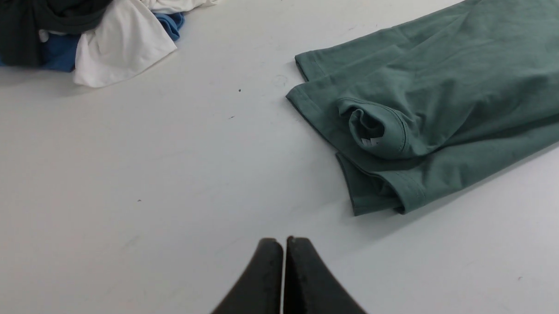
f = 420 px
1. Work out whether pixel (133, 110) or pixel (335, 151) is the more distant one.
pixel (133, 110)
